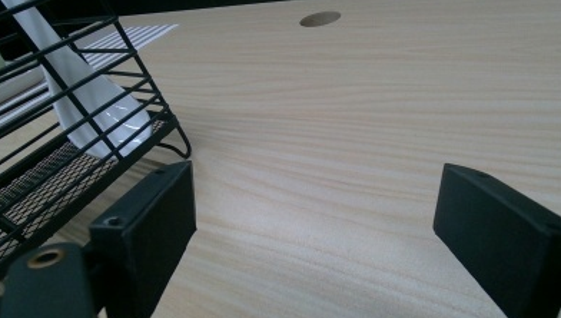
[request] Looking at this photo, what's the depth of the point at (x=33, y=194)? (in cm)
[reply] approx. 22.9 cm
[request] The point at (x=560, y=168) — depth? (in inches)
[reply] approx. 5.7 in
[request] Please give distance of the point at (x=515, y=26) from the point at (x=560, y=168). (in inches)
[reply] approx. 6.6 in
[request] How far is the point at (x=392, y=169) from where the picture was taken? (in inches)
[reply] approx. 6.6 in
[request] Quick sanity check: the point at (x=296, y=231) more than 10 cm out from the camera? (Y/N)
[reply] Y
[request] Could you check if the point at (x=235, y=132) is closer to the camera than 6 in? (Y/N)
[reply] N
